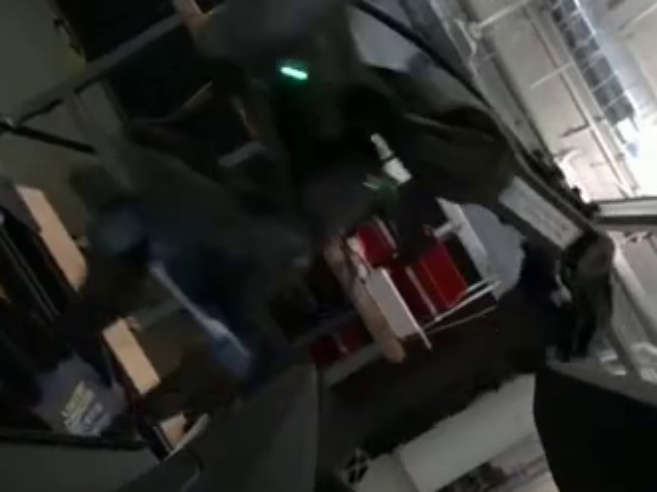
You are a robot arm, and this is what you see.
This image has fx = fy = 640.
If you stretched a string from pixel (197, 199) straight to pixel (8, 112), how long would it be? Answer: I'd say 303.8 cm.
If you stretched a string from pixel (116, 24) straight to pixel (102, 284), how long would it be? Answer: I'd say 445.8 cm.
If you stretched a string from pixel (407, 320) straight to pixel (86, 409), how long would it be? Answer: I'd say 223.0 cm.
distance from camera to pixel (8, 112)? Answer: 297.4 cm or so.
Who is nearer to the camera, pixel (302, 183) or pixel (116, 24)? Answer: Pixel (302, 183) is closest.
